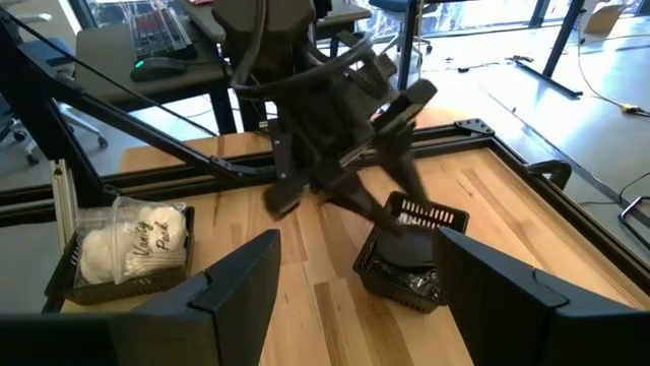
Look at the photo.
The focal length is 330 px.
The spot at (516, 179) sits 588 mm from the camera.
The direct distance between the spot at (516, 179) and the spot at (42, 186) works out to 828 mm.
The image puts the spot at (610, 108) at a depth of 2456 mm.
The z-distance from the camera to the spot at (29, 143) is 2178 mm.
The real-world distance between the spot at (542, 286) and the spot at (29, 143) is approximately 2964 mm.
